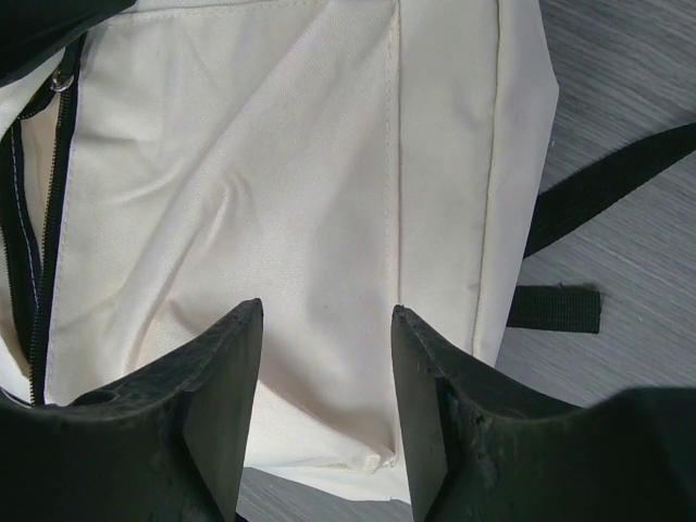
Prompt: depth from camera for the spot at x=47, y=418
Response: 1.6 inches.

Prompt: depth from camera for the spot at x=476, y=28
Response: 6.5 inches.

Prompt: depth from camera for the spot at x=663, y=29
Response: 9.0 inches.

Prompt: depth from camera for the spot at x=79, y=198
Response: 8.0 inches.

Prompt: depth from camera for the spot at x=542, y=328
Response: 10.9 inches.

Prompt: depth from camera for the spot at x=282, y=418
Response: 8.3 inches.

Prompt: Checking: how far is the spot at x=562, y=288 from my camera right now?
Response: 10.6 inches.

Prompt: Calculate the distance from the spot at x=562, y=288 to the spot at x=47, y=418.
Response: 10.8 inches.

